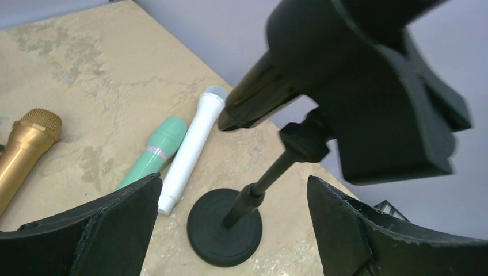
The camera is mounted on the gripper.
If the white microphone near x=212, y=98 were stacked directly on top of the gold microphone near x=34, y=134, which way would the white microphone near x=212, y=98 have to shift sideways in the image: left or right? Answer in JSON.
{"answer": "left"}
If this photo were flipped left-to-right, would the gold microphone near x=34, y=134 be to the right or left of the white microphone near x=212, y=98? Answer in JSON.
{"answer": "right"}
